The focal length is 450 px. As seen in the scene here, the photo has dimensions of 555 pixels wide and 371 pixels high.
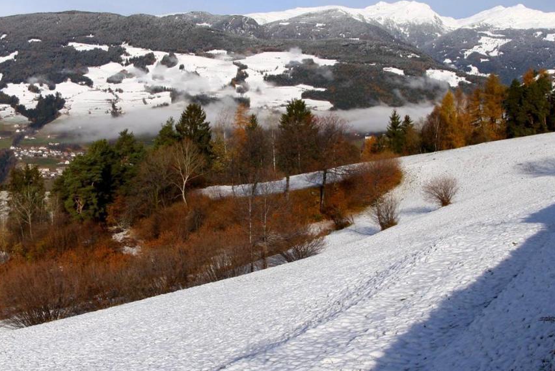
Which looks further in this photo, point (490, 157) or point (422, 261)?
point (490, 157)

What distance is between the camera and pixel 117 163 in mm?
62269

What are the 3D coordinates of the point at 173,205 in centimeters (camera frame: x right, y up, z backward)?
(-1216, -232, -5427)

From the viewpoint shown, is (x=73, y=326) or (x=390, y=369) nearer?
(x=390, y=369)

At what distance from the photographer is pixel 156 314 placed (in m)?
23.9

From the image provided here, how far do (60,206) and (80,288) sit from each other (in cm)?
2863

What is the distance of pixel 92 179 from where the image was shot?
58.8 m

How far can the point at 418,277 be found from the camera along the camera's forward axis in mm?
16884

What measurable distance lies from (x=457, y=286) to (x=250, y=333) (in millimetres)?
7655

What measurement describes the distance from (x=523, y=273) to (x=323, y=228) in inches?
1232

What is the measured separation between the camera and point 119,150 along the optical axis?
6380 cm

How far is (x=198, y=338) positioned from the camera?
59.0ft

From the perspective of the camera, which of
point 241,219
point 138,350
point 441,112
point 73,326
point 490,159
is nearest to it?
point 138,350

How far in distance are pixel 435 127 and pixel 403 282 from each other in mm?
60871

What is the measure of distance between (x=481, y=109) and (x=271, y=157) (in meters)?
36.2

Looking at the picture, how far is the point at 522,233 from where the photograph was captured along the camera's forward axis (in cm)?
1878

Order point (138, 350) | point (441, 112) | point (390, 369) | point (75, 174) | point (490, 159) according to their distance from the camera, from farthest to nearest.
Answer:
point (441, 112) > point (75, 174) > point (490, 159) > point (138, 350) > point (390, 369)

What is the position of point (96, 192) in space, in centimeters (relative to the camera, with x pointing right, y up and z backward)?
(-2295, -85, -5945)

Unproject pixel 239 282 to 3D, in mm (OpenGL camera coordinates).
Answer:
(-2308, -5898, -27976)

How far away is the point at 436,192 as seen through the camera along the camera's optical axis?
40938mm

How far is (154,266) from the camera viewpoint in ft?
123

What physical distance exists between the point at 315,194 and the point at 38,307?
28.2 metres

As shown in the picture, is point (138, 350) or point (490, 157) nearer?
point (138, 350)
